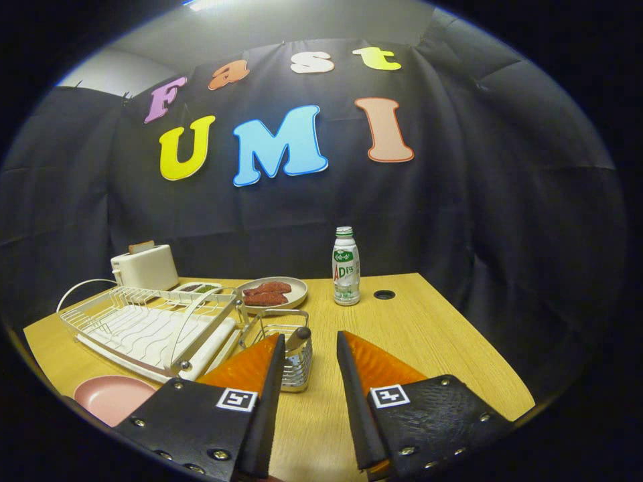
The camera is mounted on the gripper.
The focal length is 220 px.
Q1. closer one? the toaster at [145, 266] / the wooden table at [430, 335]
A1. The wooden table

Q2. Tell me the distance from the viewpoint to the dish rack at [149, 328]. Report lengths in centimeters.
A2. Roughly 33.5 centimeters

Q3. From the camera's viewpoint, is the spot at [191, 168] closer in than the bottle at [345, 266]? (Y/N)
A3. N

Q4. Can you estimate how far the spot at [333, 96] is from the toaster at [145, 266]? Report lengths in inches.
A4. Roughly 35.6 inches

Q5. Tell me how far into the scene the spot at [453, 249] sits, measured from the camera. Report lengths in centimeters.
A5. Roughly 67.4 centimeters

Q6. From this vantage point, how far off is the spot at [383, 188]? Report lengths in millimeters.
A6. Roughly 653 millimeters

